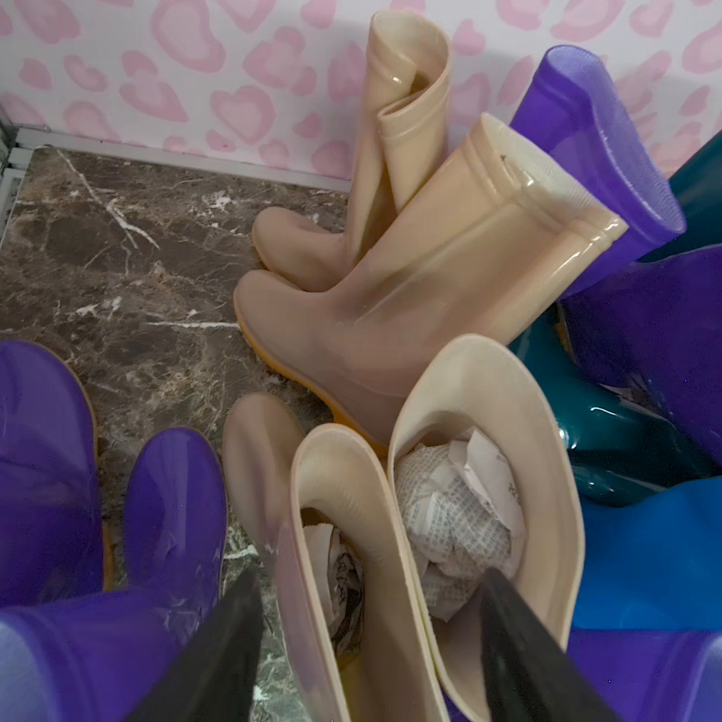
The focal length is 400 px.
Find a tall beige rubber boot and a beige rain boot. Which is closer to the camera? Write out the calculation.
Tall beige rubber boot: at (500, 229), depth: about 28.4 cm
Beige rain boot: at (476, 387), depth: about 22.0 cm
Comparison: 22.0 < 28.4
Closer: beige rain boot
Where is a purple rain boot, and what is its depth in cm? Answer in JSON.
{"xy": [573, 118], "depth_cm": 29.7}
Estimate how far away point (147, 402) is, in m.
0.408
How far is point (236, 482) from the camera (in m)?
0.376
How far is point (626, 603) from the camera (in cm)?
31.8
